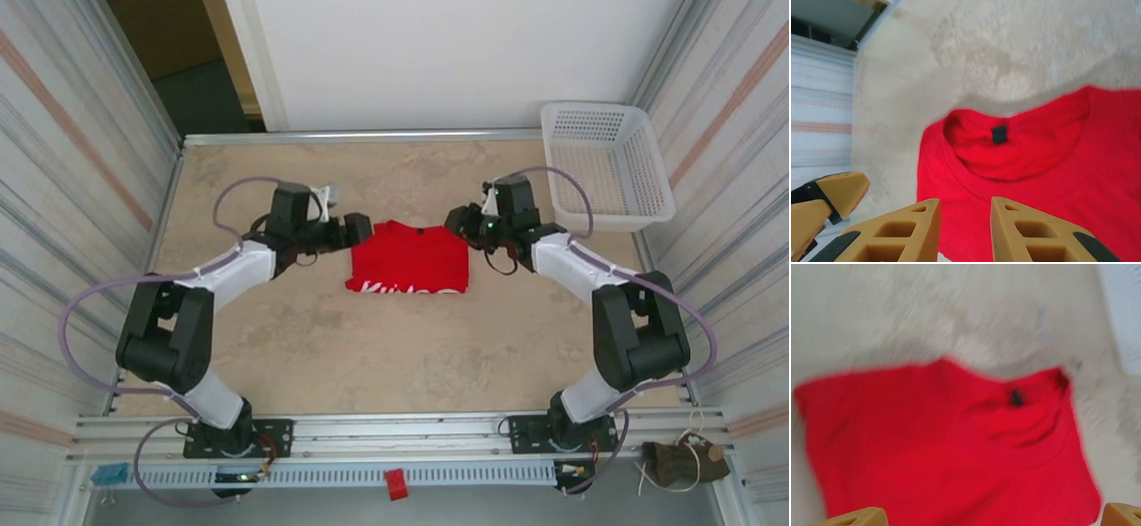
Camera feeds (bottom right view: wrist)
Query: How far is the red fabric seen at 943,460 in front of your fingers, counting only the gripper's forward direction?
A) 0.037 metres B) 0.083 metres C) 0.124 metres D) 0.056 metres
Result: B
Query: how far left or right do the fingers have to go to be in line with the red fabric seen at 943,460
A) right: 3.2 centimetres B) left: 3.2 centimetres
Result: B
